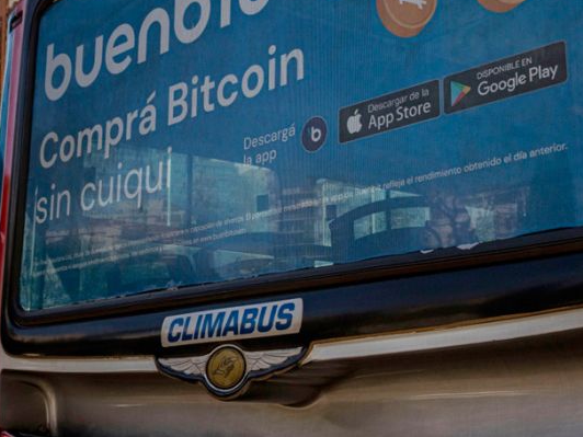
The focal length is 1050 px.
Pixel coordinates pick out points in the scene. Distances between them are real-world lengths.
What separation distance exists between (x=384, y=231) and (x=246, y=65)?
31.2 inches

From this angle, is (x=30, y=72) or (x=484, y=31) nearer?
(x=484, y=31)

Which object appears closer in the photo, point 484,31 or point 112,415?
point 484,31

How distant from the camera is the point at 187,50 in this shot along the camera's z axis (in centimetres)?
334

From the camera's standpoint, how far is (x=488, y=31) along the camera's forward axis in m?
2.47

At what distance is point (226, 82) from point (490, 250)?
3.73 ft

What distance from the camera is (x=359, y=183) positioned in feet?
8.70

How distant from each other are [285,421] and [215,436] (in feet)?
0.99

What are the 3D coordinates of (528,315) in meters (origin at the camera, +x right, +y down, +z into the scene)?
(0.48, 0.20, 2.23)

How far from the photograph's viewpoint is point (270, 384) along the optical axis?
2739mm

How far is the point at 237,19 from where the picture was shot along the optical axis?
3.16 meters

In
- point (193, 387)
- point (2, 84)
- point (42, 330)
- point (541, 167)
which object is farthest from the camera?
point (2, 84)

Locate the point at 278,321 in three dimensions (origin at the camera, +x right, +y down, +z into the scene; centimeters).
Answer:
(-3, 26, 272)

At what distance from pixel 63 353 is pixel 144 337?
1.79 feet

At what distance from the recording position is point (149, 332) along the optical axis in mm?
3128

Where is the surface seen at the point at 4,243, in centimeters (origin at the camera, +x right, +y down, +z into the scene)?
(-113, 10, 406)

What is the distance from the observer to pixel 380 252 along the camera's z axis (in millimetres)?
2554

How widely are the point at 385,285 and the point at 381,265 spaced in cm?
5

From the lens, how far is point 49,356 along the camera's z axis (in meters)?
3.63

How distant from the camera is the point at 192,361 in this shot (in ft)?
9.77

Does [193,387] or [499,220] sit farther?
[193,387]

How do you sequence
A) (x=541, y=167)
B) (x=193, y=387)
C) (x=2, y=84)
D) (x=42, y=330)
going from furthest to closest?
1. (x=2, y=84)
2. (x=42, y=330)
3. (x=193, y=387)
4. (x=541, y=167)

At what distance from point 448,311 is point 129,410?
1.28 metres
